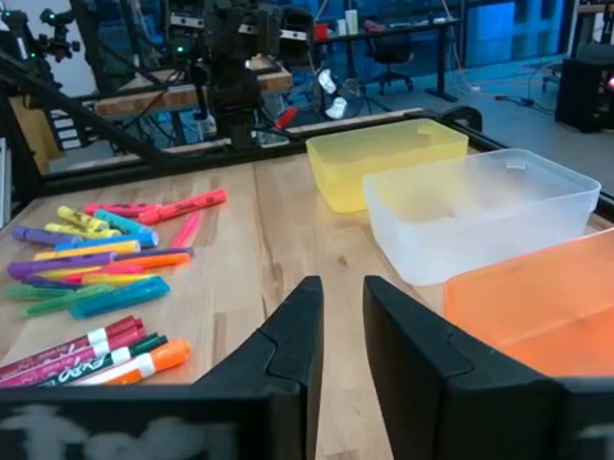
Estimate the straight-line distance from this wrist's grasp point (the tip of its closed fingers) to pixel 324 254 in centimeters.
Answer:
32.4

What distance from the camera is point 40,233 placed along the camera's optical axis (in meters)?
0.532

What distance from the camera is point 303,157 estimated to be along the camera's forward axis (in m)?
0.722

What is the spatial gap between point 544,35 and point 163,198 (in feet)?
15.550

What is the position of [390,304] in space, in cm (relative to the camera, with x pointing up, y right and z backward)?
(-1.6, 1.8, -9.0)

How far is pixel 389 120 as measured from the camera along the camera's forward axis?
2.669ft

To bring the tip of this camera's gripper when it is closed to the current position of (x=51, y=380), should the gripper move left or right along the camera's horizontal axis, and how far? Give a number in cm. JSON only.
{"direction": "left", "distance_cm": 19.5}

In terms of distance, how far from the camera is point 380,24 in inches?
144.07

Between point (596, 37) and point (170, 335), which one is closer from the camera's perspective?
point (170, 335)

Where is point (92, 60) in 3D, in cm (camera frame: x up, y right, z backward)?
(63.2, -79.8, -154.8)

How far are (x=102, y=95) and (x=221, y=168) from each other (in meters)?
1.201

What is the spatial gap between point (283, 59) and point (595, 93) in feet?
10.307

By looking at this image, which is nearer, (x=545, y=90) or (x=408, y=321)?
(x=408, y=321)

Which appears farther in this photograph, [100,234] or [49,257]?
[100,234]

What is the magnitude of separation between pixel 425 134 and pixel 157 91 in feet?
4.386

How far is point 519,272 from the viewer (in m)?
0.277

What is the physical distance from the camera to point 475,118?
29.46 inches

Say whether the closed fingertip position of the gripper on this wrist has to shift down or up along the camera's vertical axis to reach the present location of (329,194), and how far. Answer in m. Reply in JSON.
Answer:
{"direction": "up", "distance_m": 0.061}

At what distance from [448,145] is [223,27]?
306 millimetres

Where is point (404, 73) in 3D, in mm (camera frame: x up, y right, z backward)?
(1520, 950, -4027)

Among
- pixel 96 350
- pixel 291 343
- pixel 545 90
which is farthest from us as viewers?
pixel 545 90

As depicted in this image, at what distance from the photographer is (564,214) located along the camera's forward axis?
35.0 centimetres

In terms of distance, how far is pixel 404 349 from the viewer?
79 millimetres

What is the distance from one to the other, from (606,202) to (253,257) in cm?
37.1

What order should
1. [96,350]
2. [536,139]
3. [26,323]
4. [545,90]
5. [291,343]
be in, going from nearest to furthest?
[291,343] → [96,350] → [26,323] → [536,139] → [545,90]

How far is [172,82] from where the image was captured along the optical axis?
163.5cm

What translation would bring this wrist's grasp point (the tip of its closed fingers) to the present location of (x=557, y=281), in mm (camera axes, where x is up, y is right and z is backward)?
(-19, 165, -183)
